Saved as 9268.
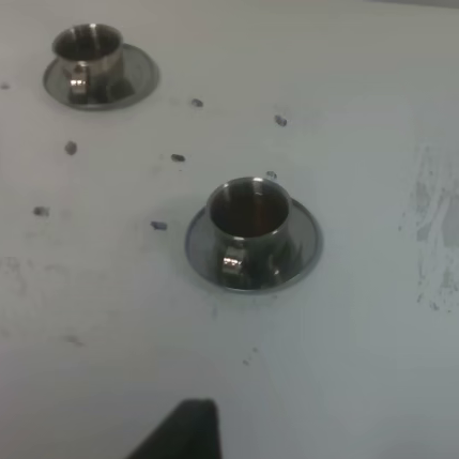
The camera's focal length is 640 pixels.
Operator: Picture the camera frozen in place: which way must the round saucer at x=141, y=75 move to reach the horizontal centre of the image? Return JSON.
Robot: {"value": "right"}
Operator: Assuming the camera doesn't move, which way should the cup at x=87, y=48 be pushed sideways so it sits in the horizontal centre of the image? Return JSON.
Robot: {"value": "right"}
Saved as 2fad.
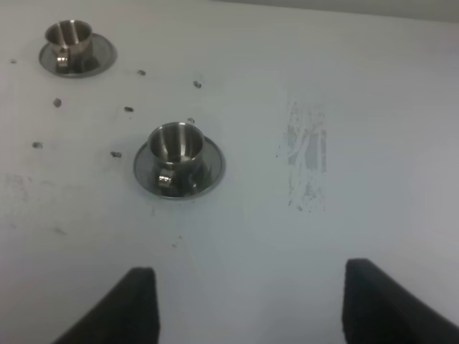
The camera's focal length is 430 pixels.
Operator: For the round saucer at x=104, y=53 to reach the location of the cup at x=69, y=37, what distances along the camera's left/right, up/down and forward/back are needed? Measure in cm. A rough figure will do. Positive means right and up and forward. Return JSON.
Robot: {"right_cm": -4, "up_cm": 2, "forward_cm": -1}
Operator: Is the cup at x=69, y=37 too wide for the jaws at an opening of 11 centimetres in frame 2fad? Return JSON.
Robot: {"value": false}
